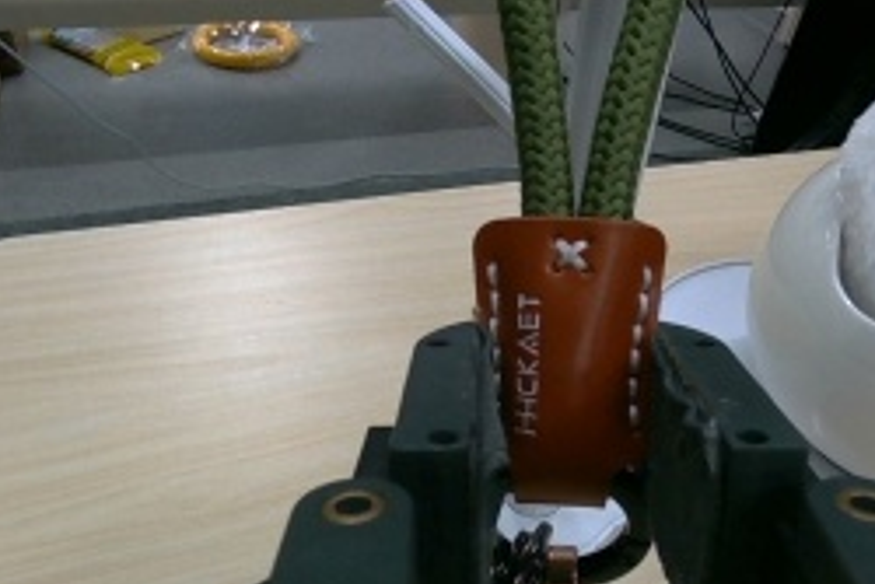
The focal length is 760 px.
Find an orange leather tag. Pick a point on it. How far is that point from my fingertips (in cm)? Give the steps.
Where the fingertips would meet: pixel (568, 382), depth ≈ 11.4 cm
Orange leather tag: pixel (568, 271), depth ≈ 9.6 cm
Forward = object depth - fingertip depth = 9.6 - 11.4 = -1.8 cm
Right of the fingertips ≈ -0.1 cm
Down from the fingertips ≈ -1.5 cm
Total distance = sqrt(forward^2 + right^2 + down^2) = sqrt((-1.8)^2 + (-0.1)^2 + (-1.5)^2) = 2.3 cm
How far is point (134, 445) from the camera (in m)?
0.269
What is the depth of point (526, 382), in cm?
10.0
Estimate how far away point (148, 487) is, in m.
0.256
